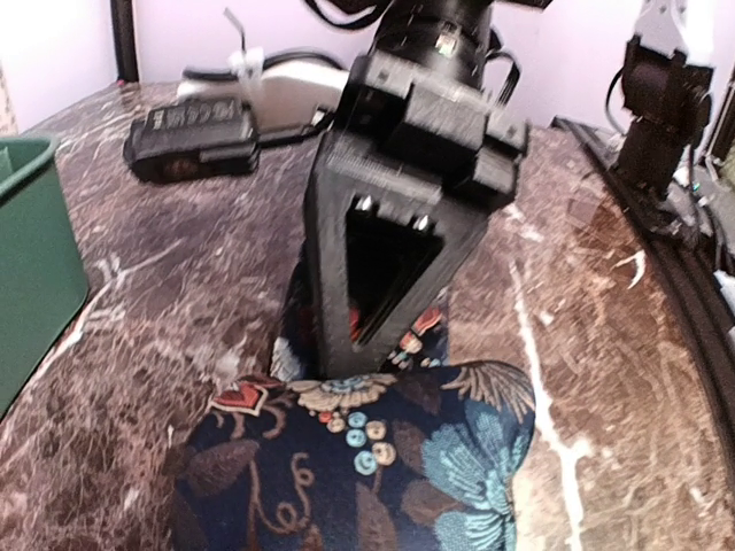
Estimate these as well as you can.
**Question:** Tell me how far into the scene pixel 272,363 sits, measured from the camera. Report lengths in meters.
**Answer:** Pixel 272,363 sits about 0.159 meters away.

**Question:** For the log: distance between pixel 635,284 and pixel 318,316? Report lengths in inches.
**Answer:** 8.5 inches or so.

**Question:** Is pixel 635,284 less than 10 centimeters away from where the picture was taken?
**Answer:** No.

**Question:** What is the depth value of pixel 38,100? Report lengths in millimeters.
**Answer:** That's 410 millimeters.

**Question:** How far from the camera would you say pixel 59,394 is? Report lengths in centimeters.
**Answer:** The depth is 13.3 centimeters.

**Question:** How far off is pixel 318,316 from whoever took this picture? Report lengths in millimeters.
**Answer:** I'd say 134 millimeters.

